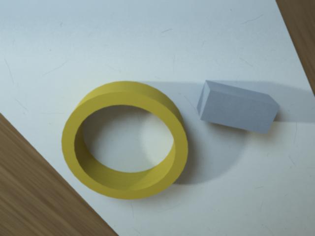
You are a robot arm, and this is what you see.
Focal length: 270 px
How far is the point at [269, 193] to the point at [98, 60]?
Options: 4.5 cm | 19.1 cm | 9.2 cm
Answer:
19.1 cm
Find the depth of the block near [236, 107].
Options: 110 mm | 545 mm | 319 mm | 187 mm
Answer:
187 mm
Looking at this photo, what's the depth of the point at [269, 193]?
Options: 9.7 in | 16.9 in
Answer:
9.7 in
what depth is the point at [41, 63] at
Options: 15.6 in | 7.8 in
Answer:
7.8 in
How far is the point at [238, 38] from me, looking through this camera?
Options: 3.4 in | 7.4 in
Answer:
7.4 in
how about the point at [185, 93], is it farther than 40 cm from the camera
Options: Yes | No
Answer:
No
